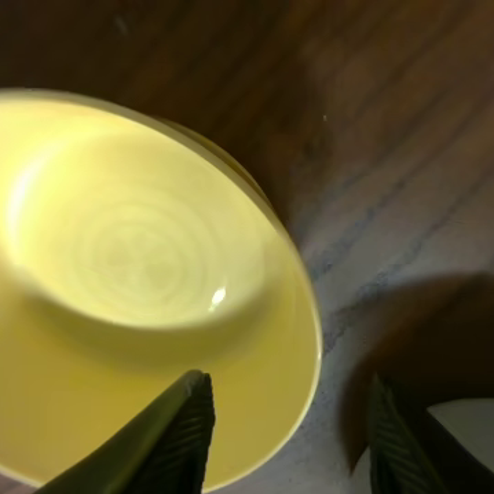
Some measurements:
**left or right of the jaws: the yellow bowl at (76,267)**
left

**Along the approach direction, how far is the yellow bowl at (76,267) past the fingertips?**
around 62mm

